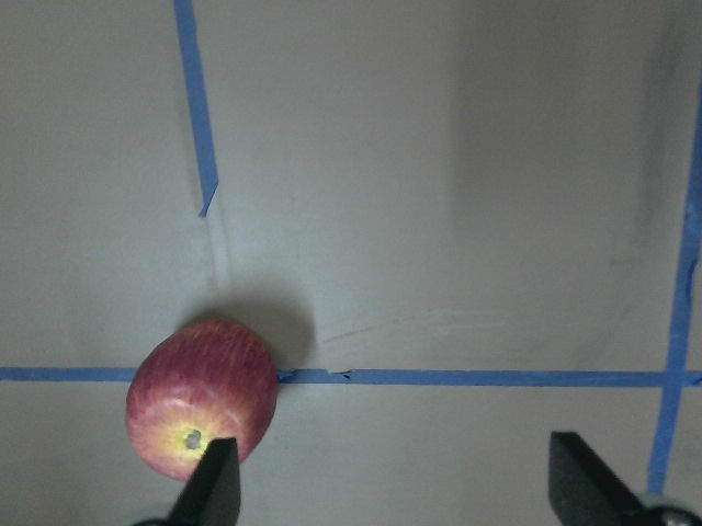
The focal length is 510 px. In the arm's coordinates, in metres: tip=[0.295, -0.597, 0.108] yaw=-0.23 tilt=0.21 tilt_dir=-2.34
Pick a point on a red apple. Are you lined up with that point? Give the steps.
Red apple: at (205, 386)
Where the gripper would land: (401, 314)
Gap right in the picture ~ -0.091 m
Gap up in the picture ~ -0.020 m
Picture right, in the arm's axes = (cos(yaw), sin(yaw)) = (cos(-0.23), sin(-0.23)) = (0.974, -0.228)
Picture up, in the arm's axes = (-sin(yaw), cos(yaw)) = (0.228, 0.974)
Move = gap right * picture right + gap up * picture up = -0.091 * (0.974, -0.228) + (-0.020) * (0.228, 0.974) = (-0.093, 0.001) m
Goal = tip + move = (0.295, -0.597) + (-0.093, 0.001) = (0.202, -0.596) m
Distance to move = sqrt((-0.093)**2 + 0.001**2) = 0.093 m
Lined up (within 0.02 m)? 0.093 >= 0.02, so no
